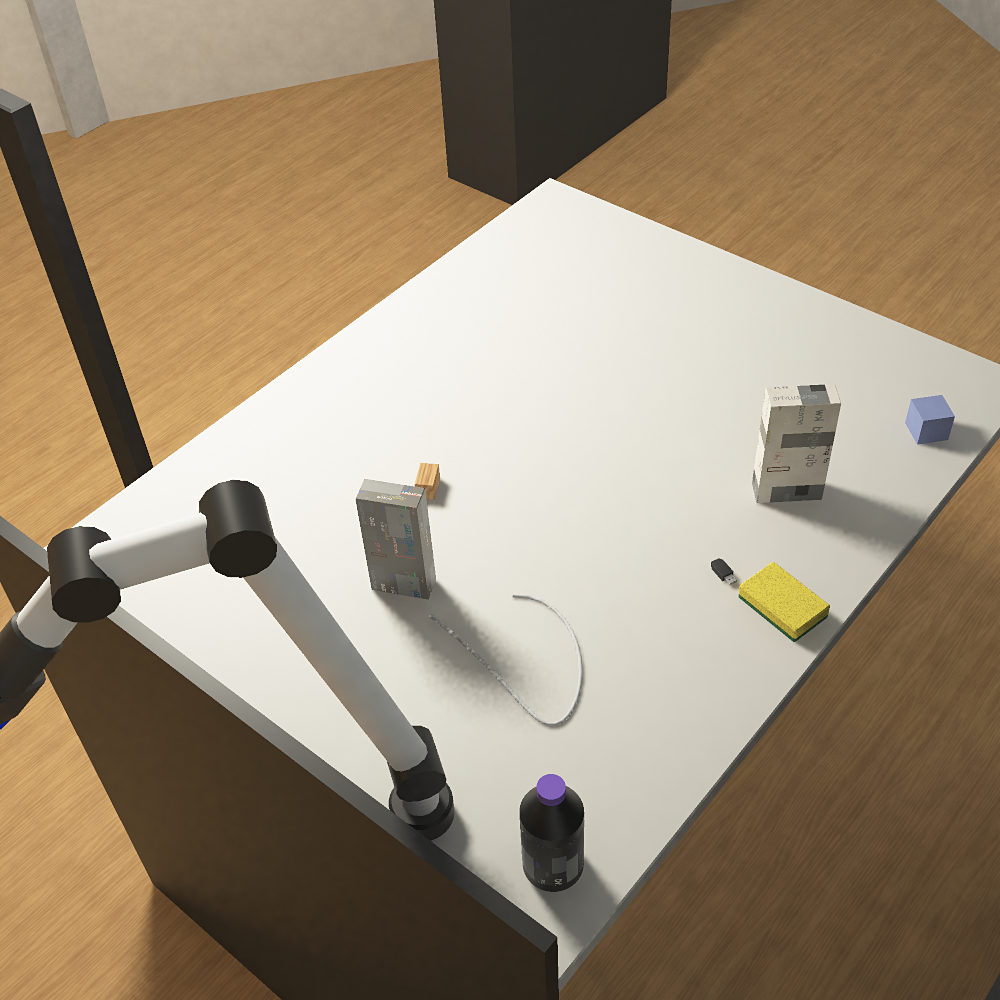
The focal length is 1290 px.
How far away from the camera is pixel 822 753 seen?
2.566 m

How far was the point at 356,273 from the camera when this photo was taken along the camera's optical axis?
3.720 meters

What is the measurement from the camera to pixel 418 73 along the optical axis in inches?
177.22

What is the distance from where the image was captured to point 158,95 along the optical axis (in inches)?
171.45

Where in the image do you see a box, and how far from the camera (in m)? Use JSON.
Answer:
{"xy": [396, 538], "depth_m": 1.634}

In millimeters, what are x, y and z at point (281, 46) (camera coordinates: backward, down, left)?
(-4367, -1535, 740)

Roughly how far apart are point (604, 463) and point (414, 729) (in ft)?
1.982

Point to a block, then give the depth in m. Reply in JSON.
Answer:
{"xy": [929, 419], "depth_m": 1.839}

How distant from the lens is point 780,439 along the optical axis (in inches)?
67.55

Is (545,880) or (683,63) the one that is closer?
(545,880)

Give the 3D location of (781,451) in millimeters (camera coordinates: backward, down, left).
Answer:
(-1732, -65, -378)

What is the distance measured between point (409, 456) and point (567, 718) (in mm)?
513

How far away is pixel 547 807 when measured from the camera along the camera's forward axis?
1329 mm

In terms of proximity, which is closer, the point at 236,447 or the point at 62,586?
the point at 62,586

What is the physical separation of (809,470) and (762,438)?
0.276 feet

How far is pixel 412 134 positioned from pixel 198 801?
2928 millimetres

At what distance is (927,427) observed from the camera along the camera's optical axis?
184.9 cm

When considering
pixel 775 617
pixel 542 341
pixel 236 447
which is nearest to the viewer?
pixel 775 617

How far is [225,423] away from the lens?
196.5 centimetres
